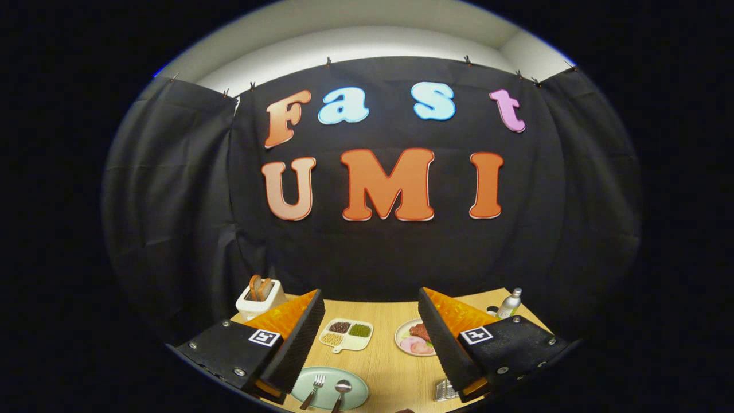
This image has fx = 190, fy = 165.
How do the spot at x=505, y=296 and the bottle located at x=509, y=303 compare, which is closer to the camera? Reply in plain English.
Between the bottle located at x=509, y=303 and the spot at x=505, y=296, the nearer to the camera turns out to be the bottle located at x=509, y=303.
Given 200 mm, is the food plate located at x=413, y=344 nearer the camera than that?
no
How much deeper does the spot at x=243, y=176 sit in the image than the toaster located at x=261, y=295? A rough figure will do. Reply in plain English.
The distance from the camera to the spot at x=243, y=176 exceeds that to the toaster located at x=261, y=295 by 346 mm.
